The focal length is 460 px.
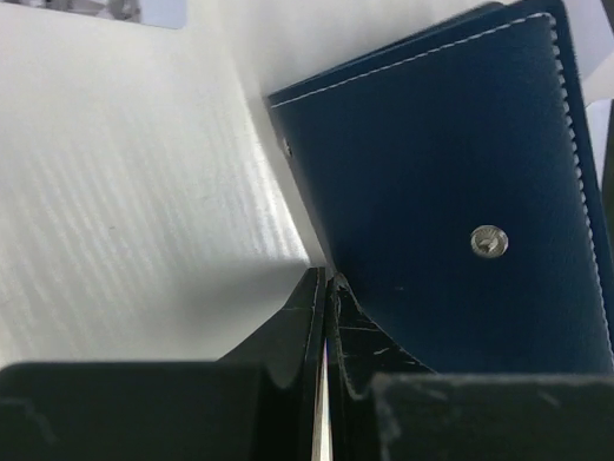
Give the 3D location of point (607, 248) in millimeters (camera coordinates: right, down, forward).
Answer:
(66, 4, 98)

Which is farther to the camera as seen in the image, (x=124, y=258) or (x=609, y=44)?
(x=609, y=44)

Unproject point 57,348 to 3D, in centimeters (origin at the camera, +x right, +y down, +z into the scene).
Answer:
(-6.6, 3.1, 12.3)

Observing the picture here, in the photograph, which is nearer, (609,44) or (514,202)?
(514,202)

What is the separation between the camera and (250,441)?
3.4 centimetres

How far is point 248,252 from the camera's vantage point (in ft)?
0.47

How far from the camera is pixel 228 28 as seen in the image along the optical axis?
0.435 ft

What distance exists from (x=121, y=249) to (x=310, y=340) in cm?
6.5

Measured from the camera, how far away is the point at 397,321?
0.454 ft

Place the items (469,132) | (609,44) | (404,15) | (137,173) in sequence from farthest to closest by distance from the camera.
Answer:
1. (609,44)
2. (404,15)
3. (137,173)
4. (469,132)

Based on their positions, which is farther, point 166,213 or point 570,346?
point 166,213

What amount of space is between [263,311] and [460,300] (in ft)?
0.20

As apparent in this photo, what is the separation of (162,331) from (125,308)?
1.2 cm

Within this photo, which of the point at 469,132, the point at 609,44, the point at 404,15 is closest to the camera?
the point at 469,132

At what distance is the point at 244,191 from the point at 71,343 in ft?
0.21

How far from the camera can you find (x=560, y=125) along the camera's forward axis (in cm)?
9.2

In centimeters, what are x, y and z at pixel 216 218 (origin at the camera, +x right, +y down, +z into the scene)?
(-2.7, -0.3, 13.7)

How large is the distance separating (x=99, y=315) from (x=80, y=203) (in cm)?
3.1

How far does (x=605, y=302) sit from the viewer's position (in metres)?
0.10

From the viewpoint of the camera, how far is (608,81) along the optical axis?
0.672 ft

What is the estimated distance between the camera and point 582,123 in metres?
0.09

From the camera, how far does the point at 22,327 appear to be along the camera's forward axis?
11.9 cm

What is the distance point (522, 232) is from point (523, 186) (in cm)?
1.1
